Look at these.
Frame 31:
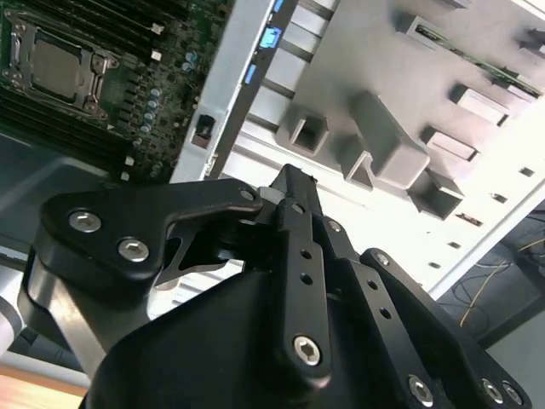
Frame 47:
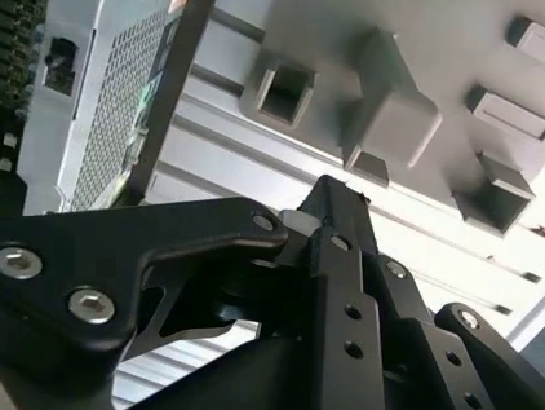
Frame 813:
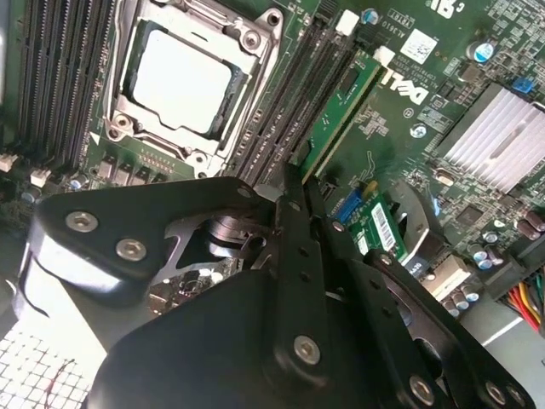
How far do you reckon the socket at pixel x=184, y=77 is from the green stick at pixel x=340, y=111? roughly 0.080 m
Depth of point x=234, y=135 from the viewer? roughly 0.186 m
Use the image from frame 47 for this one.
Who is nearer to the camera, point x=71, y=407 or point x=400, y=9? point x=71, y=407
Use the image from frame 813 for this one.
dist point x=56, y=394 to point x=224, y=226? roughly 0.160 m
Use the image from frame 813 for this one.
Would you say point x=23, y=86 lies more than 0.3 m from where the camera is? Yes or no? no
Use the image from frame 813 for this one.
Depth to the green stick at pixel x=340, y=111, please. roughly 0.152 m
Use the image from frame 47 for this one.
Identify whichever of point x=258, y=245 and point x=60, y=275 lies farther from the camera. point x=258, y=245
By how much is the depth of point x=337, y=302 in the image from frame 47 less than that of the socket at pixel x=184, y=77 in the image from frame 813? 0.072 m
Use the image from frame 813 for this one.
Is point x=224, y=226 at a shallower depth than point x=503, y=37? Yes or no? yes
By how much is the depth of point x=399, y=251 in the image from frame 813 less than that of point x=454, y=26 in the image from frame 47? 0.182 m
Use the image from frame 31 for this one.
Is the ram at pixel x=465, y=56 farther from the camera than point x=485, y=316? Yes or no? no
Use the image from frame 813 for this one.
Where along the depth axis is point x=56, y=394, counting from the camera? roughly 0.184 m
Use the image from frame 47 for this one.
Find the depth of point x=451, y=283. roughly 0.425 m
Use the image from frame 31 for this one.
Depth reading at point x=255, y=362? roughly 0.066 m
